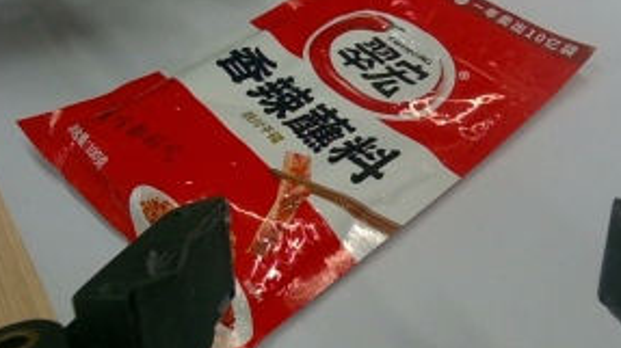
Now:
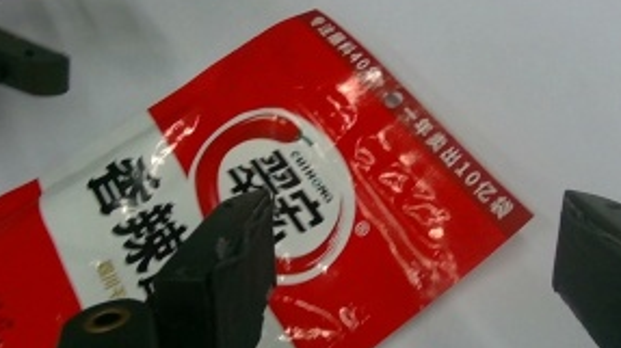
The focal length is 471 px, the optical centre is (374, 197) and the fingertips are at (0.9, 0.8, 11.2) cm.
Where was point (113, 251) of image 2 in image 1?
[252, 106]
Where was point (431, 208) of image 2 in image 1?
[513, 59]
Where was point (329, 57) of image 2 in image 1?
out of view
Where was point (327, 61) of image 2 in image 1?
out of view
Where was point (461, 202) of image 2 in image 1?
[535, 52]
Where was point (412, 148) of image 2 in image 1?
[486, 26]
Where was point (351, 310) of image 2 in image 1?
[471, 127]
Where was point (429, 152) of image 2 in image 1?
[501, 27]
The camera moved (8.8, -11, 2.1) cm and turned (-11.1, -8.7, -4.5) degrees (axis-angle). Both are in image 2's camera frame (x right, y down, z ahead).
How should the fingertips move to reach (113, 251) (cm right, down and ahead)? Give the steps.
Same point in image 1: (252, 106)
Lens distortion: small
Corrected for the turn = (252, 106) rotated by (11.1, 8.7, 4.5) degrees = (332, 3)
Parallax in y = 3 - 251 = -248 px
Pixels from centre = 3 - 197 = -194 px
Depth = (focal length · move down - pixels from centre · move ahead) / parallax = (471 · (-11) - (-194) · 2.1) / (-248) = (-5181 - (-407.4)) / (-248) = -4773.6 / (-248) = 19.2 cm
Right of the camera = (x - centre x) · depth / focal length = (113 - 374) · 19.2 / 471 = -10.6 cm
Down from the camera = (y - centre y) · depth / focal length = (251 - 197) · 19.2 / 471 = 2.2 cm
Offset = (right, down, depth) - fingertips = (-10.6, 2.2, 19.2) - (0.9, 0.8, 11.2) = (-11.5, 1.4, 8.0) cm
If I closed now, would that point be between the fingertips? no
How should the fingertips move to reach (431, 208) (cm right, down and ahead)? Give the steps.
Same point in image 1: (513, 59)
Lens distortion: small
Corrected for the turn = (513, 59) rotated by (11.1, 8.7, 4.5) degrees = (627, -44)
Parallax in y = -44 - 208 = -252 px
Pixels from centre = -44 - 197 = -241 px
Depth = (focal length · move down - pixels from centre · move ahead) / parallax = (471 · (-11) - (-241) · 2.1) / (-252) = (-5181 - (-506.1)) / (-252) = -4674.9 / (-252) = 18.6 cm
Right of the camera = (x - centre x) · depth / focal length = (431 - 374) · 18.6 / 471 = 2.3 cm
Down from the camera = (y - centre y) · depth / focal length = (208 - 197) · 18.6 / 471 = 0.4 cm
Offset = (right, down, depth) - fingertips = (2.3, 0.4, 18.6) - (0.9, 0.8, 11.2) = (1.4, -0.4, 7.4) cm
If I closed now, would that point be between the fingertips? no
